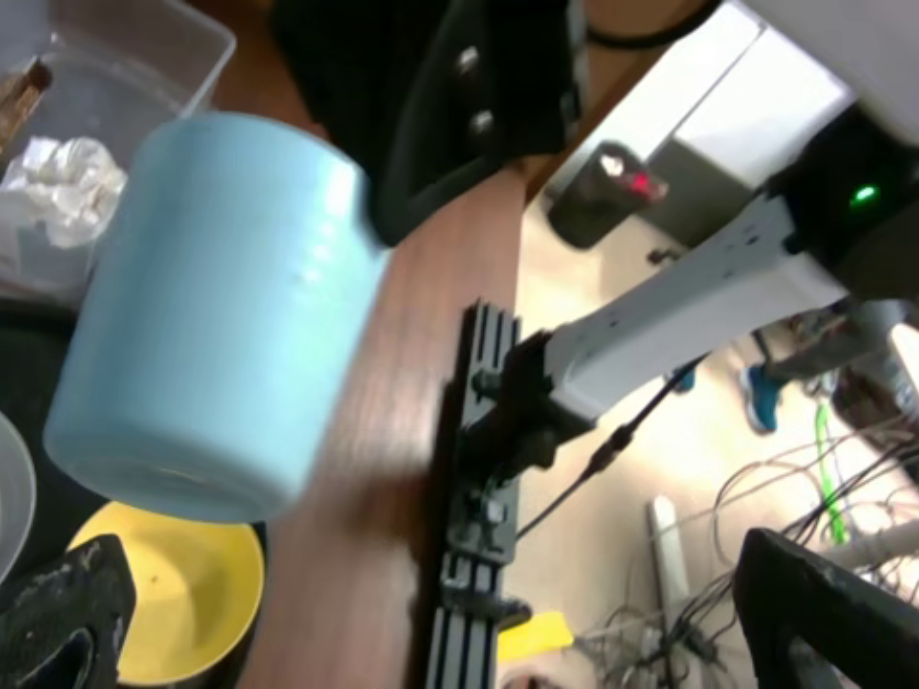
Taking the point where the gripper's fingers meet when closed as the origin, give the x, y, z location of the light-blue cup in centimetres along the camera axes, x right, y down, z forward. -> (-4.3, -5.5, 4.3)
